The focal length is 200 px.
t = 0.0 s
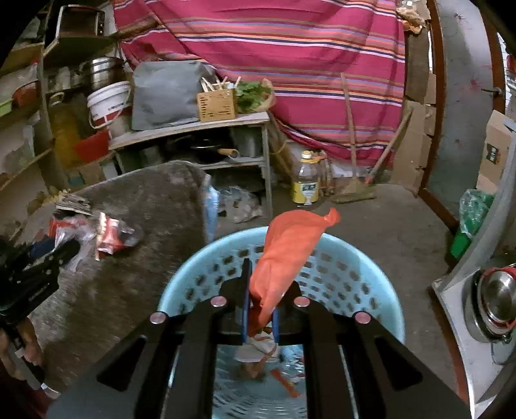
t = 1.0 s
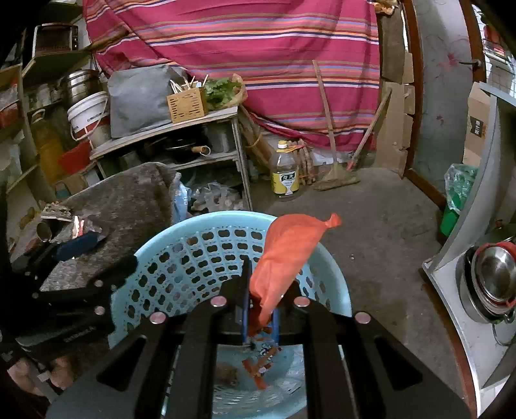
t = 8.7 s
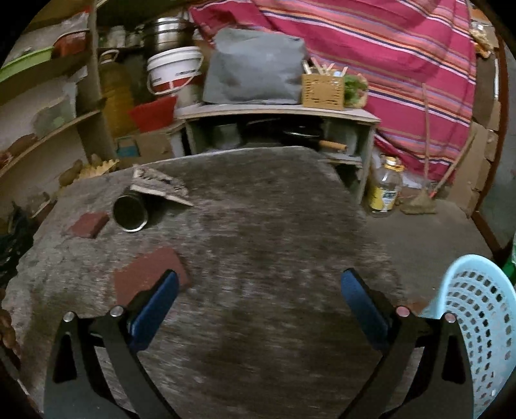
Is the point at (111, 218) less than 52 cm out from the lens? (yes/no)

Yes

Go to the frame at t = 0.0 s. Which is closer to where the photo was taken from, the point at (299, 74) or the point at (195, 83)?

point at (195, 83)

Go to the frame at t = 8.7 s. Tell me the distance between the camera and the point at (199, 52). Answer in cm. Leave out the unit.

73.6

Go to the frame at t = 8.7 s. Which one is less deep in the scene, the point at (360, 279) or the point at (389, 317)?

point at (389, 317)

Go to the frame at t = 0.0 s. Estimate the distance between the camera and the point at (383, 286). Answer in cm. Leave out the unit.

17.7

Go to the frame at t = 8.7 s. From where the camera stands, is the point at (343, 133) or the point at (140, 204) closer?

point at (140, 204)

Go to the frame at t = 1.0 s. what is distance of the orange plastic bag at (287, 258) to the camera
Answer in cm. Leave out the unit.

9.2

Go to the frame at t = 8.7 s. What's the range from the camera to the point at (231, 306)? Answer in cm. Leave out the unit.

16.4

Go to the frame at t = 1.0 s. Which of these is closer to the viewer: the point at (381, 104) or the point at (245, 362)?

point at (245, 362)

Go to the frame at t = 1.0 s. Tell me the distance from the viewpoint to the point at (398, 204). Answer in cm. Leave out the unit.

99.3

